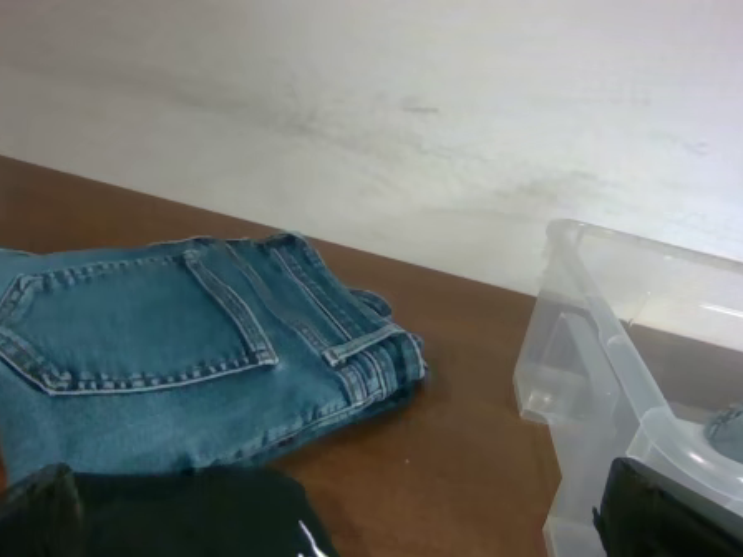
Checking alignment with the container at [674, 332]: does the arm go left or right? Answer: right
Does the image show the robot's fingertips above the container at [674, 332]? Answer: no
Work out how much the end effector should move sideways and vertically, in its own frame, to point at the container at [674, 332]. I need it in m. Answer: right by 0.263, then down by 0.141
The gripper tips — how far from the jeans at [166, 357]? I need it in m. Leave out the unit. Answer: 0.239
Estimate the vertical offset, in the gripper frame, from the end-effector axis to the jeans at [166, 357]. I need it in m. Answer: down by 0.094
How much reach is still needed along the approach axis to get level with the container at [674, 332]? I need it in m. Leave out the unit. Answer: 0.306
